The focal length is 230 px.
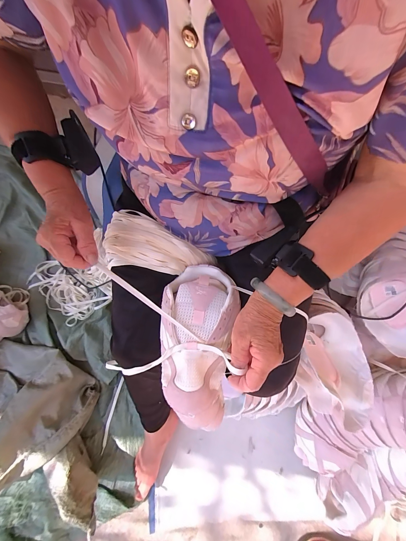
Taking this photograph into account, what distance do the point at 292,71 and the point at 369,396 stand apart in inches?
19.56

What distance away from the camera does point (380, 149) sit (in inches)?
8.37

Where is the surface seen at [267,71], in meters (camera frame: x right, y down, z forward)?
(0.044, -0.134, 0.159)

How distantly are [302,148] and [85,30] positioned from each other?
189mm

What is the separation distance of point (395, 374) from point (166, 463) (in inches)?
23.94

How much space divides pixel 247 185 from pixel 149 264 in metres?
0.209

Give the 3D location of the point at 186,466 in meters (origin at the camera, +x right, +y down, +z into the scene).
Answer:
(-0.044, 0.536, 0.638)

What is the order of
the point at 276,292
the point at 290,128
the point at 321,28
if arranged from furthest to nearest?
the point at 276,292 > the point at 290,128 > the point at 321,28

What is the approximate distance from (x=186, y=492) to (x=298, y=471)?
0.305m

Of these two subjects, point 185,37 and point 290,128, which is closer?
point 185,37

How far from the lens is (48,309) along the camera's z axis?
0.724 m

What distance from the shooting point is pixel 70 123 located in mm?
331

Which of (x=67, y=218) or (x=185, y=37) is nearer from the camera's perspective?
(x=185, y=37)

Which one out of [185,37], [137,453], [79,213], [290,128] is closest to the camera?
[185,37]

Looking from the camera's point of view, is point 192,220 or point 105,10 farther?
point 192,220

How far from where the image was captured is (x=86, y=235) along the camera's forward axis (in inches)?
12.31

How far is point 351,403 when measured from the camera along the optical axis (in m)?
0.409

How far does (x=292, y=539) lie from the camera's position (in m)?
0.600

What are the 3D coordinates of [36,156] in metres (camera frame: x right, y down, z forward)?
(-0.209, -0.143, 0.295)

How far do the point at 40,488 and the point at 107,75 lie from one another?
919mm

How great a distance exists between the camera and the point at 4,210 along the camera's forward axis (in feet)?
2.691

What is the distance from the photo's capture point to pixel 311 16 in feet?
0.461

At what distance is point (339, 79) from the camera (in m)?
0.153
